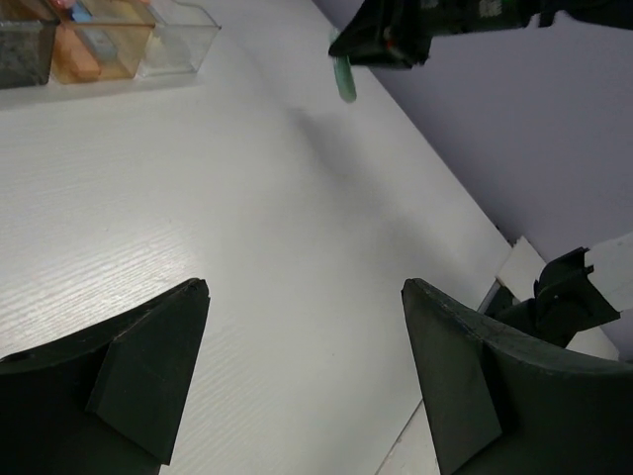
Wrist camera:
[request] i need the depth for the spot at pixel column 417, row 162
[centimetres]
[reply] The spot at pixel column 417, row 162 sits 64.7 centimetres from the camera.
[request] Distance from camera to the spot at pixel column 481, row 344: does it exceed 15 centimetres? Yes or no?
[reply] No.
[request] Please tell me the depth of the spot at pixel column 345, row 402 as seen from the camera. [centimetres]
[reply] The distance from the camera to the spot at pixel column 345, row 402 is 33.0 centimetres.
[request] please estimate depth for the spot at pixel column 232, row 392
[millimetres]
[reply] The estimated depth of the spot at pixel column 232, row 392 from the camera is 281 millimetres.
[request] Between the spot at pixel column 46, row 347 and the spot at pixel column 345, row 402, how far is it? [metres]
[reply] Between the spot at pixel column 345, row 402 and the spot at pixel column 46, row 347, the distance is 0.284 metres.
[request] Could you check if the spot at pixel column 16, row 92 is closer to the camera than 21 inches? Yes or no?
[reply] Yes.
